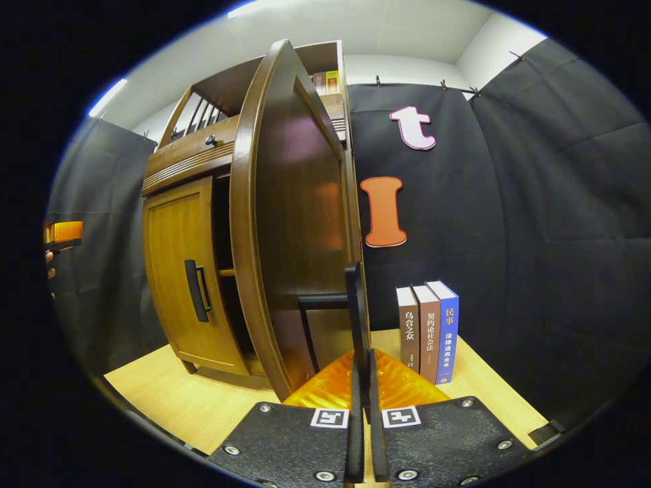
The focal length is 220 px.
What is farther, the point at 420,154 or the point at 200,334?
the point at 420,154

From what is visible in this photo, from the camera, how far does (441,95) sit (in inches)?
29.73

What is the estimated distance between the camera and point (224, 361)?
41.4 cm

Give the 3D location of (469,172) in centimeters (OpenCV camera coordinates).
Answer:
(60.4, -36.0, 73.6)

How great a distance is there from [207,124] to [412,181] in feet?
3.039

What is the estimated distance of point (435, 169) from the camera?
0.775m

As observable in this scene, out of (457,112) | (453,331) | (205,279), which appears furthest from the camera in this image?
(457,112)

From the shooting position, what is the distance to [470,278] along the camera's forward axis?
74.5cm

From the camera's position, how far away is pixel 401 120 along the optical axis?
2.596 ft

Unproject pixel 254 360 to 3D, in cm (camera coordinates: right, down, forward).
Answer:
(-18.3, 31.4, 43.6)

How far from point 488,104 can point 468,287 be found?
103.4 centimetres

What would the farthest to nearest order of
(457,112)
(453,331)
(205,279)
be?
(457,112) > (205,279) > (453,331)

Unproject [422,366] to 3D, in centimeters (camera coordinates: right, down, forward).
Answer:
(20.5, 31.2, 37.7)

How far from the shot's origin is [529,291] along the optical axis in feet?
1.811

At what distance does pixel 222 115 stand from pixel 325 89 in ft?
2.013

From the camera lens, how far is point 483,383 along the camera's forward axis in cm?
29.9

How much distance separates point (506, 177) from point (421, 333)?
834 mm

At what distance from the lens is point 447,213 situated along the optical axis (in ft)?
2.532

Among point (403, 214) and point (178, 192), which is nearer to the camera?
point (178, 192)

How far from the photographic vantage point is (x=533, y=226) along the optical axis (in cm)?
53.9

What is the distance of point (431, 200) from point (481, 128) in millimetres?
555

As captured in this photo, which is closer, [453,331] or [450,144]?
[453,331]

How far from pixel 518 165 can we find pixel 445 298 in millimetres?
764
